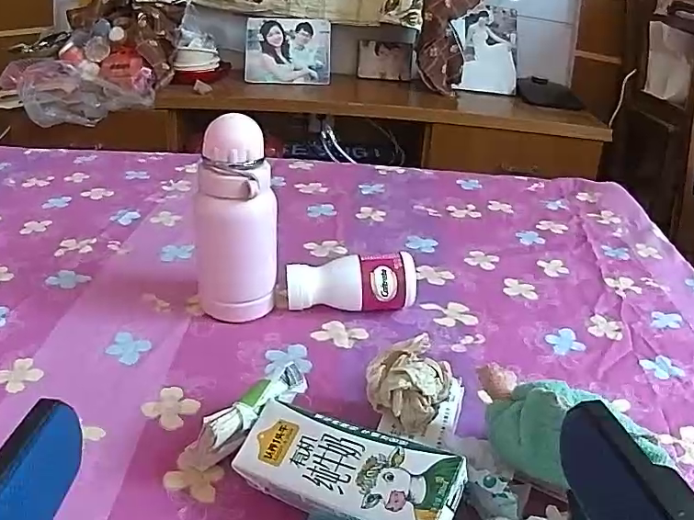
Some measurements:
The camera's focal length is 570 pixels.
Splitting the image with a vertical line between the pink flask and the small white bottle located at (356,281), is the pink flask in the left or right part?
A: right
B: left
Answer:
B
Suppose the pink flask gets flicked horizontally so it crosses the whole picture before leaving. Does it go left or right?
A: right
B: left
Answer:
A
